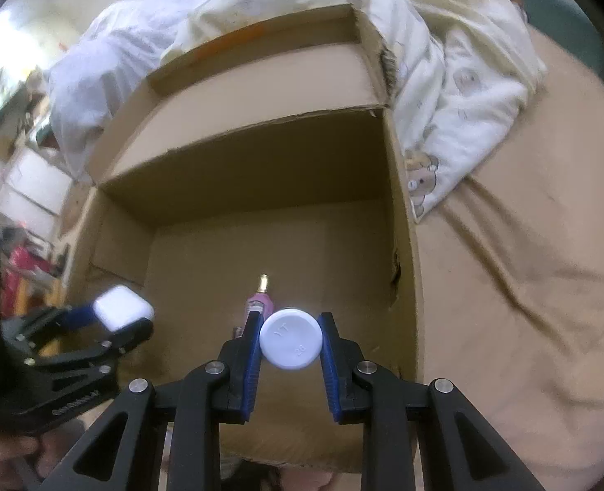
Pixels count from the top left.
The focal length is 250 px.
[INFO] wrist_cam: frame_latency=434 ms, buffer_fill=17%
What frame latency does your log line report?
434 ms
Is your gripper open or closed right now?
It is partly open, with its fingers on either side of a round white object.
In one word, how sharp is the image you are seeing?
Soft
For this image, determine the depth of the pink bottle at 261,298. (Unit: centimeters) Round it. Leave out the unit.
20
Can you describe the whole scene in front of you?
I'm looking down into an open cardboard box, with a round white object between my black and blue gripper fingers and a small pink item with a gold-coloured tip in the box. Another black gripper with a white object at its tip is at the left. Tan fabric and a white printed cloth lie around the box.
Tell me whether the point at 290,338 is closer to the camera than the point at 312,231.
yes
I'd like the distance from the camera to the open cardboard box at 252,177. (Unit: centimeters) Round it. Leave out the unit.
20
